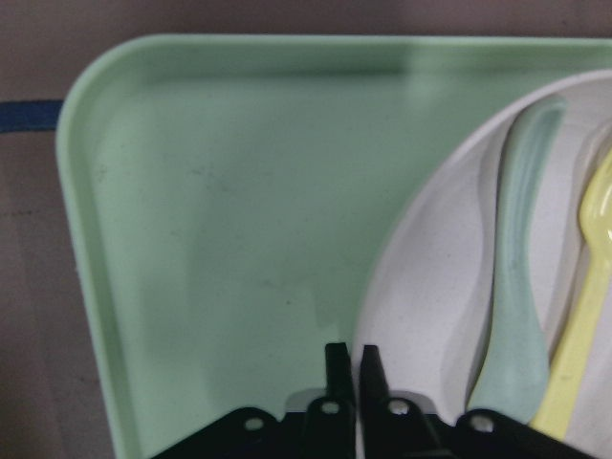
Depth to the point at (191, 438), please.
The point at (191, 438) sits about 96 mm away.

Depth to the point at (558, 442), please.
The point at (558, 442) sits about 93 mm away.

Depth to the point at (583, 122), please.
The point at (583, 122) sits about 174 mm away.

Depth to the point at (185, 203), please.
The point at (185, 203) sits about 166 mm away.

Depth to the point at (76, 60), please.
The point at (76, 60) sits about 146 mm away.

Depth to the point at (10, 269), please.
The point at (10, 269) sits about 149 mm away.

